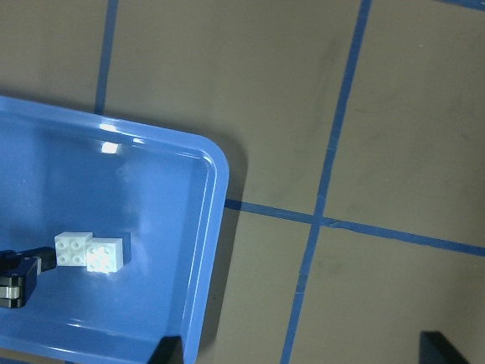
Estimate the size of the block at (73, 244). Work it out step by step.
Physical size: about 3.4 cm
Opposite edges: (73, 232), (73, 265)
Size in the image = 265 - 232 = 33 px
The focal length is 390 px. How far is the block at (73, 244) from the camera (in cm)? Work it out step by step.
Depth = focal length * physical size / size in the image = 390 * 3.4 / 33 = 40.2 cm
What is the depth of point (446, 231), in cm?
41.4
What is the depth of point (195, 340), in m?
0.411
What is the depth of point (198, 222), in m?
0.418
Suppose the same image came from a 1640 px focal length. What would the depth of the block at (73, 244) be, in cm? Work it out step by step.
Depth = focal length * physical size / size in the image = 1640 * 3.4 / 33 = 169.0 cm
